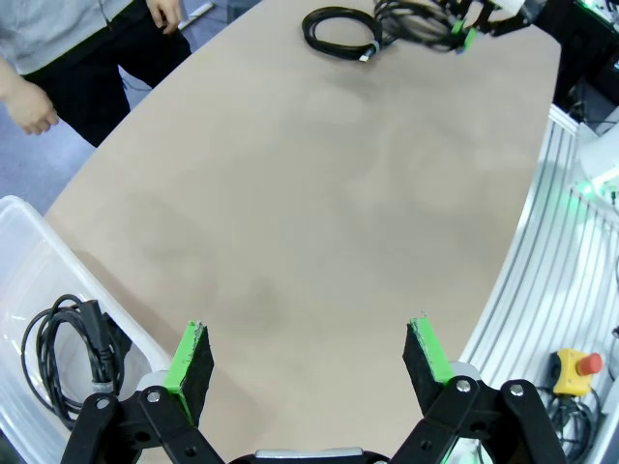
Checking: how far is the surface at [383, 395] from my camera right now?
14.6 in
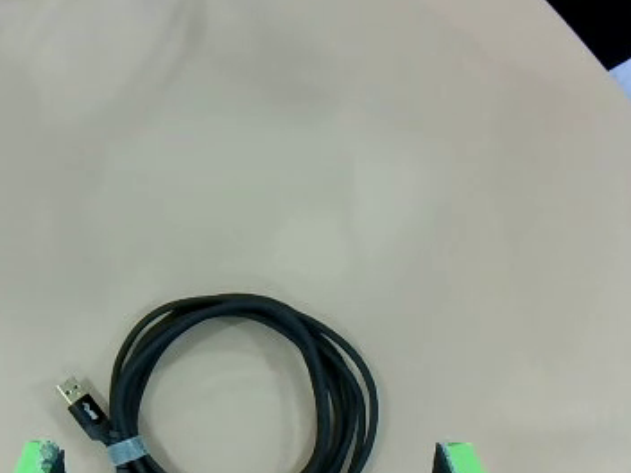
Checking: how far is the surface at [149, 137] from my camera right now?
14.6 in
